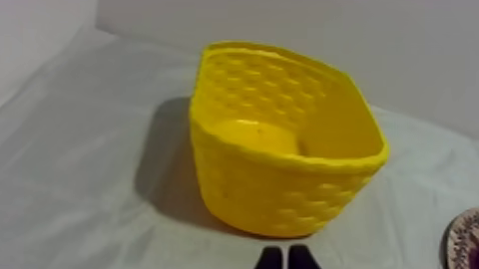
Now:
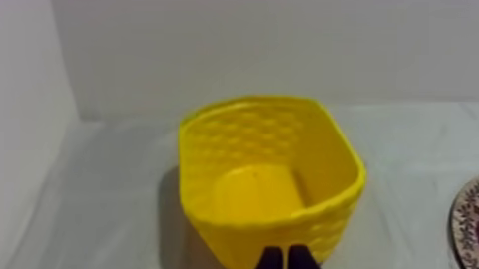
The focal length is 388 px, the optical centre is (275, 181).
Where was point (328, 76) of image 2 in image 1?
[356, 68]
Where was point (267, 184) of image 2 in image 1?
[269, 144]
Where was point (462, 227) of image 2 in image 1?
[456, 248]
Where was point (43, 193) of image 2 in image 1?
[33, 81]
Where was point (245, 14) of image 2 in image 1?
out of view
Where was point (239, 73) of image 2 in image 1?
[271, 34]
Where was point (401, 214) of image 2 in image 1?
[398, 216]
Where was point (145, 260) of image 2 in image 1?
[119, 174]
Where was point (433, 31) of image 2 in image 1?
[469, 61]
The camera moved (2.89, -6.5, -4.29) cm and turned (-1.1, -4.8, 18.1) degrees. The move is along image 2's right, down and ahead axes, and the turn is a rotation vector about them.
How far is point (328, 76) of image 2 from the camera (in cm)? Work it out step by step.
In image 1: (356, 68)
Lens distortion: too large to triangulate
Estimated depth ~ 69.2 cm
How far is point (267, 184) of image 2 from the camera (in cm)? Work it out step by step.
In image 1: (269, 144)
Lens distortion: small
Corrected for the turn = (269, 144) rotated by (1.1, 4.8, -18.1) degrees = (289, 135)
Shift in y = 135 - 184 = -49 px
Pixels from centre = 135 - 181 = -46 px
Depth = (focal length * move down - pixels from centre * move ahead) / shift = (388 * (-6.5) - (-46) * (-4.29)) / (-49) = (-2522 - 197.34) / (-49) = -2719.34 / (-49) = 55.5 cm
